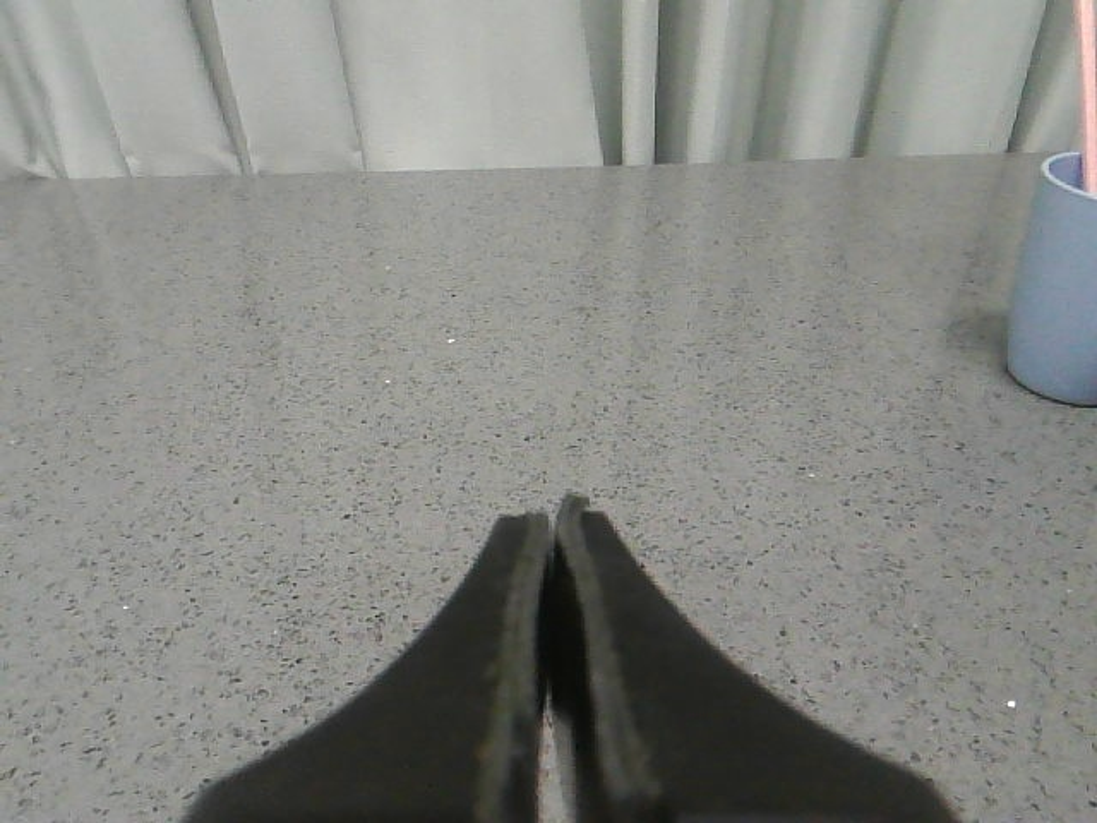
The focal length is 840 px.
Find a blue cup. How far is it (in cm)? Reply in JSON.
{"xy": [1053, 316], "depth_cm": 39.1}
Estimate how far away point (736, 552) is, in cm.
32.6
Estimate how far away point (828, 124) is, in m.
0.702
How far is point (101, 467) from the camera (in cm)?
36.9
